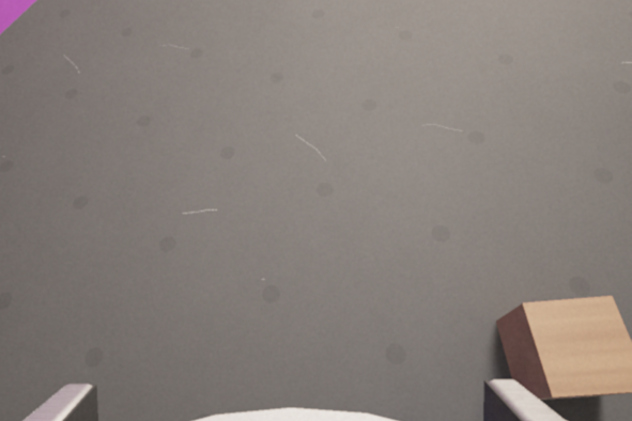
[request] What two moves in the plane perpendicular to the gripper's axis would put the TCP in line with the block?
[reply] Right: 83 mm, then up: 11 mm
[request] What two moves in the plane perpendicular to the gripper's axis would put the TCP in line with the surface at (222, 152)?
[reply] Left: 33 mm, then up: 72 mm
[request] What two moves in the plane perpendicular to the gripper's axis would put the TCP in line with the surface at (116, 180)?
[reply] Left: 86 mm, then up: 59 mm
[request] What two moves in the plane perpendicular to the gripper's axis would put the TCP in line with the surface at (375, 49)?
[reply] Right: 47 mm, then up: 129 mm
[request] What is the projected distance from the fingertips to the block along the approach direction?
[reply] 11 mm
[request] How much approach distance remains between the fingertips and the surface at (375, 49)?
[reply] 123 mm
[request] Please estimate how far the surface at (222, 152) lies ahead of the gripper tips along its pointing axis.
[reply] 98 mm
